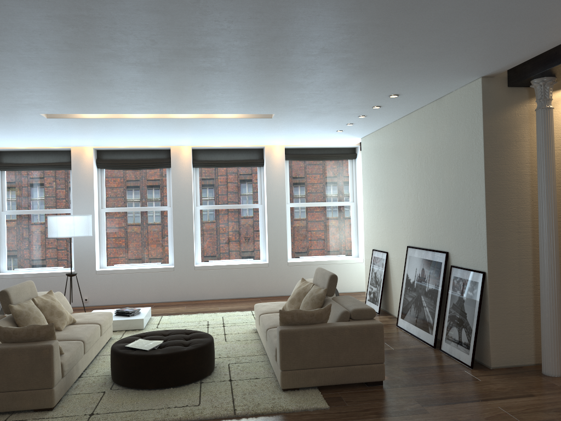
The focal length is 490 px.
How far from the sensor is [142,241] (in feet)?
31.7

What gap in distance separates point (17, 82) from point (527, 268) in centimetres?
545

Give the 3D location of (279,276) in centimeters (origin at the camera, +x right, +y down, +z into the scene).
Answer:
(-3, 131, 971)

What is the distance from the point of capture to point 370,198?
856cm

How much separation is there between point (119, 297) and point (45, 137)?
3.23 metres

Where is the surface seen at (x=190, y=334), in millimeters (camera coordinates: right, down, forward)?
(-1002, 1374, 5403)

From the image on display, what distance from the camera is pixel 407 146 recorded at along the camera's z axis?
22.6ft

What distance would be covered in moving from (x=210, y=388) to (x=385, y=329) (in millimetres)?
3016

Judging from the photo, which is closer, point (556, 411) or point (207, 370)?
point (556, 411)

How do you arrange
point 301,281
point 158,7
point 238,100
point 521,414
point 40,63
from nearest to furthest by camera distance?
point 158,7, point 521,414, point 40,63, point 238,100, point 301,281

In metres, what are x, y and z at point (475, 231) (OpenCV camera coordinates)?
(2.08, 0.23, 5.19)

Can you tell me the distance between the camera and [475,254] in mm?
5207

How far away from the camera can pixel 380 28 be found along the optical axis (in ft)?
11.8

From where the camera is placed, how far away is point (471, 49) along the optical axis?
162 inches

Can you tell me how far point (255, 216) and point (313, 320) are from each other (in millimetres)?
5546

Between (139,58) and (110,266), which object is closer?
(139,58)

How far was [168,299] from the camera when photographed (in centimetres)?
940

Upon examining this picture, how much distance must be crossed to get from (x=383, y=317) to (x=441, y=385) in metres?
2.95

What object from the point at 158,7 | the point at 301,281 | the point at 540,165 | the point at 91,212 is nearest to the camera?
the point at 158,7

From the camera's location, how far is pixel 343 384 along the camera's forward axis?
4.65m

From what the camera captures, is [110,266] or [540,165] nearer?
[540,165]

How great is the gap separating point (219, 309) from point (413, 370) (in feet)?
14.2

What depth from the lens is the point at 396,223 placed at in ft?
24.2
